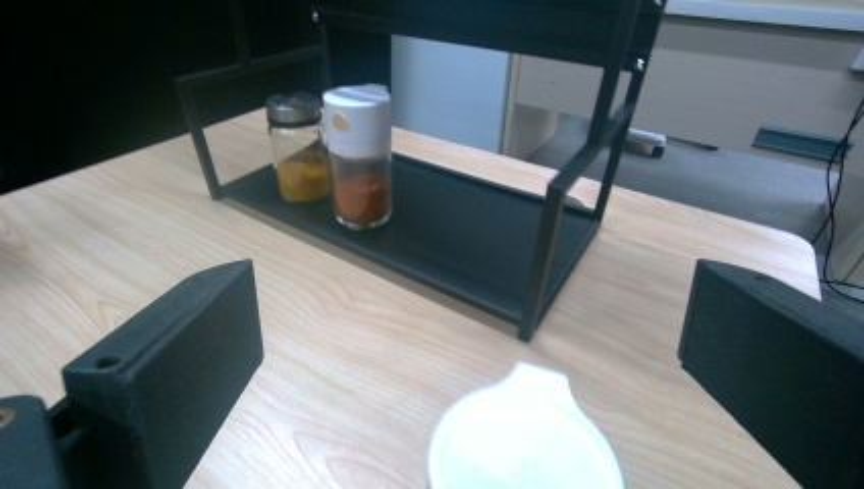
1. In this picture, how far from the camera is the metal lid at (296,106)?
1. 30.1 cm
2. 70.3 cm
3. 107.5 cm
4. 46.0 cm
4
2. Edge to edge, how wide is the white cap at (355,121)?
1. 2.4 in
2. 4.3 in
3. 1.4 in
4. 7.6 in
1
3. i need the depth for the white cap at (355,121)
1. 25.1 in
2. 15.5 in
2
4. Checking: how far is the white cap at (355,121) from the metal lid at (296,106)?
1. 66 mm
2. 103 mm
2
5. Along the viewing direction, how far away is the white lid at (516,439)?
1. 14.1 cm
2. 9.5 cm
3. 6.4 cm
1
